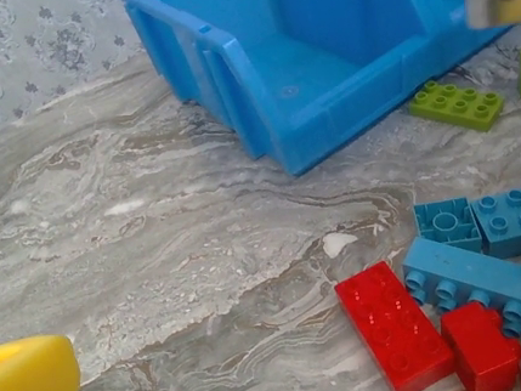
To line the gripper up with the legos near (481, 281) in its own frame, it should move 81 millimeters to the right and 67 millimeters down.
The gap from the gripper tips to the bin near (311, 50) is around 421 millimeters.
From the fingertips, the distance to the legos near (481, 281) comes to 157 millimeters.
